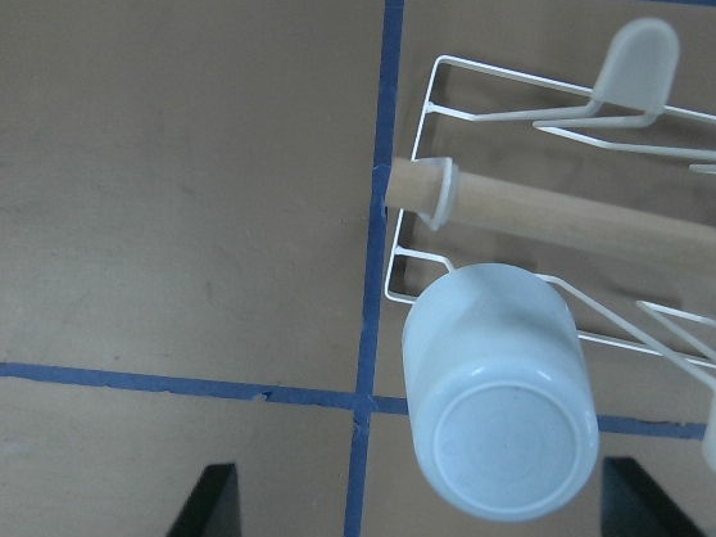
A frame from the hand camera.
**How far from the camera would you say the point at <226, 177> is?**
332mm

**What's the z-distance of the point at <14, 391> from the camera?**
358mm

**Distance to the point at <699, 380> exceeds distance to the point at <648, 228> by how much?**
174mm

